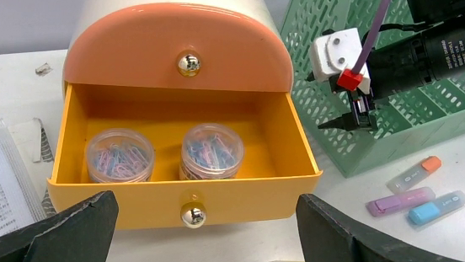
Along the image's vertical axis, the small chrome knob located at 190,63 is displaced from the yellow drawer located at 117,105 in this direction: up.
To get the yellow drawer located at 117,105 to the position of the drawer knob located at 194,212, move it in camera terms 97 mm right, 109 mm down and 108 mm back.
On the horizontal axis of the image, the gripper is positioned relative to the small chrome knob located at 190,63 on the right.
